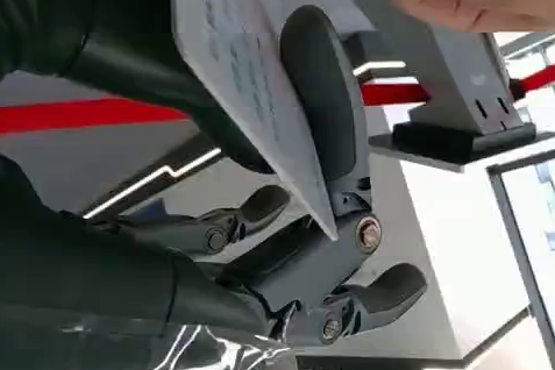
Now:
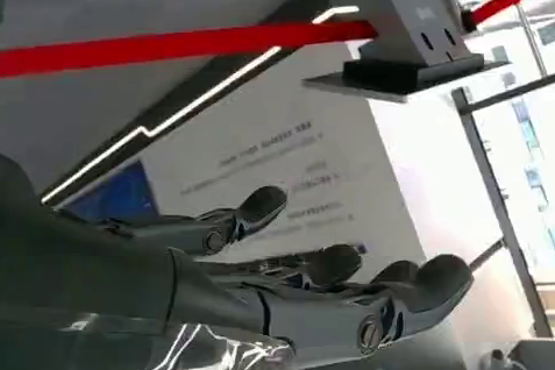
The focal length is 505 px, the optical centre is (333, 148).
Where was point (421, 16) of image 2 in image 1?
[475, 84]
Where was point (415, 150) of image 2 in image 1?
[443, 209]
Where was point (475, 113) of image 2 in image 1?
[505, 174]
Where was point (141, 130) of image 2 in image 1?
[166, 170]
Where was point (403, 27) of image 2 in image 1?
[458, 94]
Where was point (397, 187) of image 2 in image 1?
[423, 246]
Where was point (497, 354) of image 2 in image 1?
out of view
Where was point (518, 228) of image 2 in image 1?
[545, 296]
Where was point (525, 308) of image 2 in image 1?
out of view
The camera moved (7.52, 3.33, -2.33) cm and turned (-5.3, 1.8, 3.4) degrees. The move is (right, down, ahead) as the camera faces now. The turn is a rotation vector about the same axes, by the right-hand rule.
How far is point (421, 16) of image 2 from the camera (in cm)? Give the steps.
In image 1: (475, 84)
Lens distortion: small
With the camera's turn undone = (475, 84) rotated by (5.3, -1.8, -3.4) degrees = (455, 29)
Disparity in x = 455 - 421 = 34 px
Pixels from centre = 455 - 333 = 122 px
Depth = (focal length · move right - pixels from centre · move ahead) / disparity = (505 · 7.52 - 122 · (-2.33)) / 34 = (3797.6 - (-284.26)) / 34 = 4081.86 / 34 = 120.1 cm
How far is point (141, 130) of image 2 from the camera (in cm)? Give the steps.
In image 1: (166, 170)
Lens distortion: small
With the camera's turn undone = (166, 170) rotated by (5.3, -1.8, -3.4) degrees = (149, 134)
Disparity in x = 149 - 141 = 8 px, too small to triangulate
Estimated depth ≈ 469.7 cm
